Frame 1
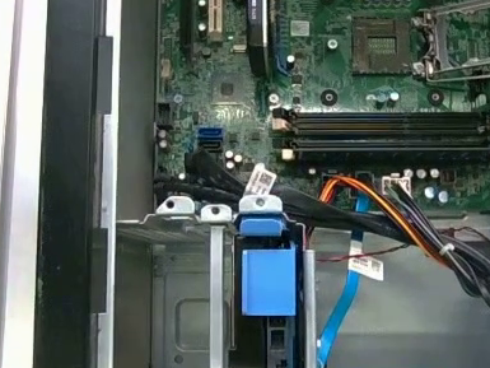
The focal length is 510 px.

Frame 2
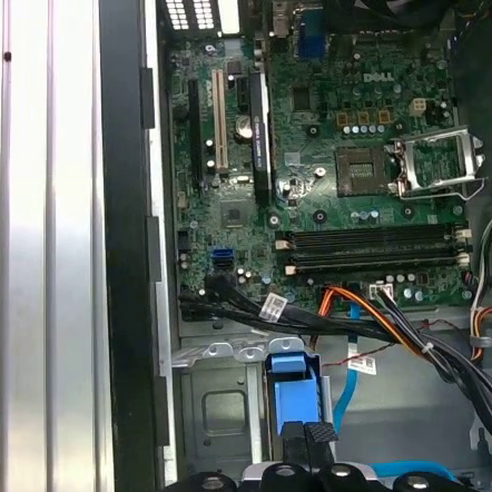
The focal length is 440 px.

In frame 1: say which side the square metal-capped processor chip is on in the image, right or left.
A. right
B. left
A. right
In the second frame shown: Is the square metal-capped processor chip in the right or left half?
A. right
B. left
A. right
